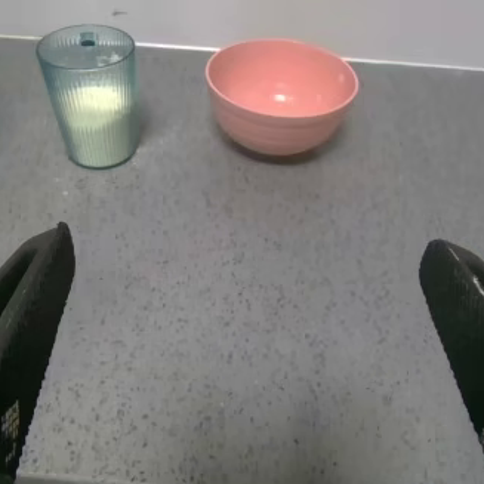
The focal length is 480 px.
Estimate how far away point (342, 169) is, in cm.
49.0
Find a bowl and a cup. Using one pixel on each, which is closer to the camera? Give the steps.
Bowl: at (280, 95), depth ≈ 53.0 cm
Cup: at (89, 96), depth ≈ 40.9 cm
Depths: 40.9 < 53.0
Answer: cup
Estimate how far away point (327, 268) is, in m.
0.40
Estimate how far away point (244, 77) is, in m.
0.52
